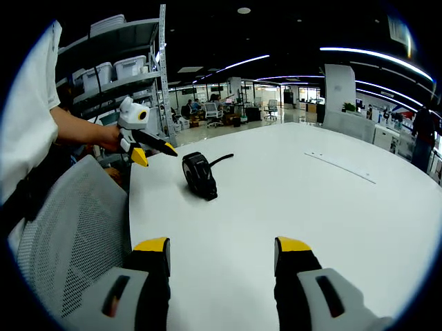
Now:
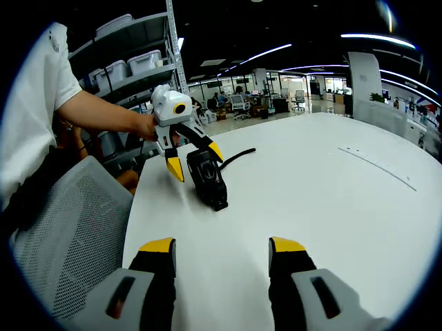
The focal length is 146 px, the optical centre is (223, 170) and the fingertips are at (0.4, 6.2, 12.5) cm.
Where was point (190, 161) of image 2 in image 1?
[186, 161]
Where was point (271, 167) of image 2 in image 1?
[248, 169]
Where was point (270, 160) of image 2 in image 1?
[248, 164]
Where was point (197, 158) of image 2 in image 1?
[193, 159]
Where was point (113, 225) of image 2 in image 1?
[112, 221]
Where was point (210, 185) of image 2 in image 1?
[203, 180]
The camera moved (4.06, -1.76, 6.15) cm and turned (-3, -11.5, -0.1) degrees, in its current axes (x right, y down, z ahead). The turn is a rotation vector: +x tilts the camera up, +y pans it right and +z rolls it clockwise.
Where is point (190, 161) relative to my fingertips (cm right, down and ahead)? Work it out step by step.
Same point in image 1: (186, 161)
Lens distortion: small
Corrected for the turn = (186, 161) rotated by (3, 11.5, 0.1) degrees = (216, 154)
Parallax in x = 216 - 190 = 26 px
Pixels from centre = 216 - 223 = -7 px
Depth = (focal length × move right - pixels from centre × move ahead) / parallax = (146 × 4.06 - (-7) × 6.15) / 26 = (592.76 - (-43.05)) / 26 = 635.81 / 26 = 24.5 cm
Right of the camera ≈ -5.7 cm
Down from the camera ≈ -1.6 cm
Offset = (right, down, depth) - fingertips = (-5.7, -1.6, 24.5) - (0.4, 6.2, 12.5) = (-6.1, -7.8, 12.0) cm
Is that point where the fingertips would close? no
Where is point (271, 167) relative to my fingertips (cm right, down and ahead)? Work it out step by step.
Same point in image 1: (248, 169)
Lens distortion: small
Corrected for the turn = (248, 169) rotated by (3, 11.5, 0.1) degrees = (280, 161)
Parallax in x = 280 - 271 = 9 px, too small to triangulate
Depth ≈ 32.2 cm
Right of the camera ≈ 11.0 cm
Down from the camera ≈ -0.7 cm
Offset = (right, down, depth) - fingertips = (11.0, -0.7, 32.2) - (0.4, 6.2, 12.5) = (10.6, -6.9, 19.7) cm
Is that point where the fingertips would close? no
